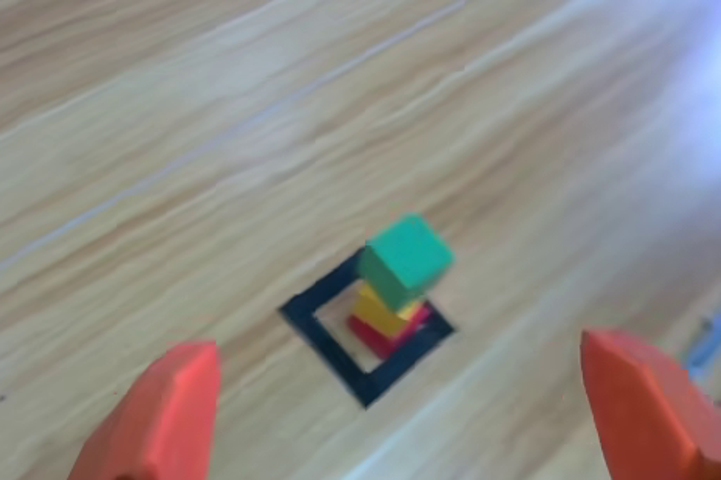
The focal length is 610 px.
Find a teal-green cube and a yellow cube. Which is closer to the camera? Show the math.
Teal-green cube: pixel (404, 261), depth ≈ 36.8 cm
Yellow cube: pixel (370, 311), depth ≈ 42.7 cm
Compare the depths: 36.8 < 42.7
Answer: teal-green cube
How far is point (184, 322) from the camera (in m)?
0.46
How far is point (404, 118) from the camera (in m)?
0.56
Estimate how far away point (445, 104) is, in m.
0.58
